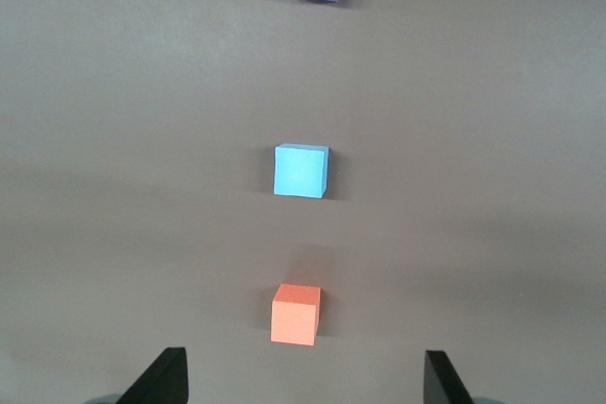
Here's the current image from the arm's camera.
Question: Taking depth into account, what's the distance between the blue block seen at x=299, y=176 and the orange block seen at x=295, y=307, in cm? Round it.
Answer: 18 cm

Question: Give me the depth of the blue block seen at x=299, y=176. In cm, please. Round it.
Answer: 50 cm

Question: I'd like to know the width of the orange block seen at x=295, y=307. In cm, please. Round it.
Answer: 6 cm

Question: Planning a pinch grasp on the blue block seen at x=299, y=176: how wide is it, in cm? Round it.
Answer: 6 cm

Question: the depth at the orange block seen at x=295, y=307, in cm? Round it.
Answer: 56 cm

